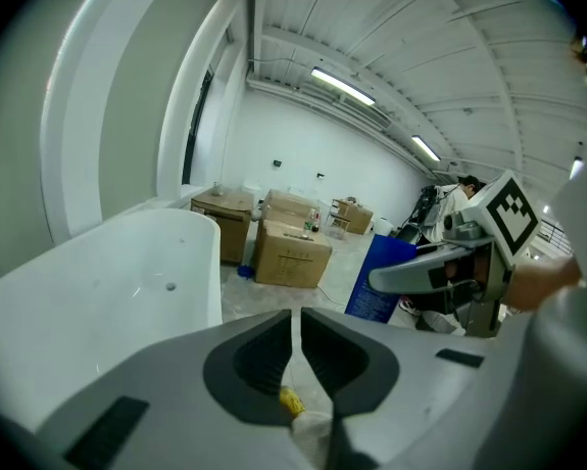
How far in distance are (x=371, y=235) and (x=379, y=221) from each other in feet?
2.759

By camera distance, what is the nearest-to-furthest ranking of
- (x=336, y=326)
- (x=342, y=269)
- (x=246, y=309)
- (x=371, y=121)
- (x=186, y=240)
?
1. (x=336, y=326)
2. (x=186, y=240)
3. (x=246, y=309)
4. (x=342, y=269)
5. (x=371, y=121)

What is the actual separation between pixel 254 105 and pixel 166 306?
3.823 metres

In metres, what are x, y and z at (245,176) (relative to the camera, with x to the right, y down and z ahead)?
(-1.118, -1.366, 3.385)

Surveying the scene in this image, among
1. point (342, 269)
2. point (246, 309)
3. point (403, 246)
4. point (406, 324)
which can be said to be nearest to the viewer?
point (403, 246)

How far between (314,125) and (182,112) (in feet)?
10.275

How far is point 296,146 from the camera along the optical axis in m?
3.352

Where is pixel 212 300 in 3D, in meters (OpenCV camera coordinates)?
(-0.196, 0.160, 0.335)

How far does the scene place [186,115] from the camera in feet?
3.085

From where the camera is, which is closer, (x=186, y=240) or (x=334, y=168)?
(x=186, y=240)

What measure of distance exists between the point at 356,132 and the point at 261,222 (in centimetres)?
377.2

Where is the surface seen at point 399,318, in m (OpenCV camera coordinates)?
(1.078, 0.853, 1.279)

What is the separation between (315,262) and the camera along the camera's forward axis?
1.261 meters

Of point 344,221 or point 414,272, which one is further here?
point 344,221

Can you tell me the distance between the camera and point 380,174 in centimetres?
406.2

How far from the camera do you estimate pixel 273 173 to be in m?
3.517

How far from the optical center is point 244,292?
1.128 meters

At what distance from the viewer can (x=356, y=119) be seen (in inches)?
114.14

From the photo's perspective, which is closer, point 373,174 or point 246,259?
point 246,259

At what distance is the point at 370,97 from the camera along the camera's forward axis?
1.929 meters

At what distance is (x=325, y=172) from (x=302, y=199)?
2.530 m

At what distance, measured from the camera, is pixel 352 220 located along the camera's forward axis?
11.691 feet

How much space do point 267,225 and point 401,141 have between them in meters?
4.676
